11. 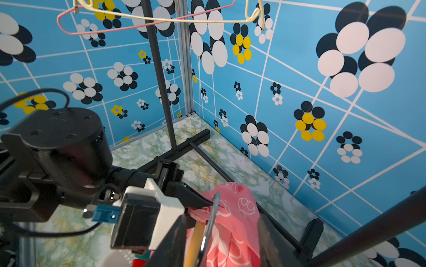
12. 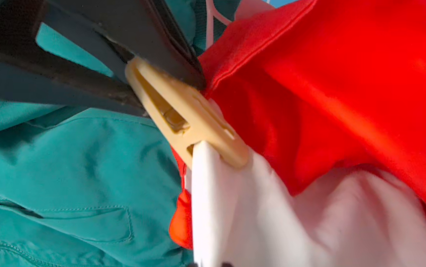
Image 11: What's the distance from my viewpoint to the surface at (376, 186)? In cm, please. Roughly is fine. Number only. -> 40
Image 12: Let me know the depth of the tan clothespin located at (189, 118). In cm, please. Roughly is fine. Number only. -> 11
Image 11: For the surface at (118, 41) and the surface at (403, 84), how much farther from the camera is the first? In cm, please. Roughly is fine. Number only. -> 32
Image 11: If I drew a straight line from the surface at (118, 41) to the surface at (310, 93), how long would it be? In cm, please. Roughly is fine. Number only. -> 69
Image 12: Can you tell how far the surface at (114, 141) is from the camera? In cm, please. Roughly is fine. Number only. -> 21
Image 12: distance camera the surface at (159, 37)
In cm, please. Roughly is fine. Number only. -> 10
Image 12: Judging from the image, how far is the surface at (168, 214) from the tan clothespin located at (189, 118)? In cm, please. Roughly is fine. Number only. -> 13
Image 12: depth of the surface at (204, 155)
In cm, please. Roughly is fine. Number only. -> 11
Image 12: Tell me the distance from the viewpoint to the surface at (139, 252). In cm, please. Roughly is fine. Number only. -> 24
